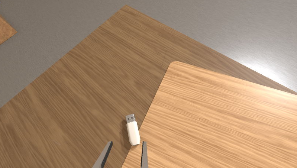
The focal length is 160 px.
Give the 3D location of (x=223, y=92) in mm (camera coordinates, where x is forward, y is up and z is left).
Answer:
(234, -12, -110)

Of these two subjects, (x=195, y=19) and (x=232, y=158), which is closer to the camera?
(x=232, y=158)

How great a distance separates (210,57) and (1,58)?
164.4 centimetres

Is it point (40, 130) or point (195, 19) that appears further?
point (195, 19)

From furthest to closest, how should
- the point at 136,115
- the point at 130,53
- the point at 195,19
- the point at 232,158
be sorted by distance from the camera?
the point at 195,19
the point at 130,53
the point at 136,115
the point at 232,158

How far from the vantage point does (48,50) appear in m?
1.24

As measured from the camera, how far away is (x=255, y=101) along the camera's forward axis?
0.729 feet

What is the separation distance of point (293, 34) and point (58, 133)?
4.395 feet

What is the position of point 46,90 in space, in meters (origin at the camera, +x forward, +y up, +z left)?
(0.283, -0.011, 0.183)

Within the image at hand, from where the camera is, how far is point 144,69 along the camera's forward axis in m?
0.27

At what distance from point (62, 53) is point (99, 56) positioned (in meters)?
1.08

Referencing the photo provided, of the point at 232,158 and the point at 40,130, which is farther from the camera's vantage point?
the point at 40,130

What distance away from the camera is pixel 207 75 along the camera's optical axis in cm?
25.0

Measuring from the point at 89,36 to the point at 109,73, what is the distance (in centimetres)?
10.9

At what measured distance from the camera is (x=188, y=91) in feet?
0.80

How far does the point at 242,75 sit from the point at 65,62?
31.2cm

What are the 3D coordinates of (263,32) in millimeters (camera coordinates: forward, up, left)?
(1034, 334, -745)

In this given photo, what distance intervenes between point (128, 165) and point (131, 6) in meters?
1.36

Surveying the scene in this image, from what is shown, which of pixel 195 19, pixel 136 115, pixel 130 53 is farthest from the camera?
pixel 195 19

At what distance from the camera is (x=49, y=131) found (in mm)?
246

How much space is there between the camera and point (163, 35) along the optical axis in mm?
302

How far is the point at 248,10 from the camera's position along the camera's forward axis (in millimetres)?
1135

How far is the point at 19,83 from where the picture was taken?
112.9 cm
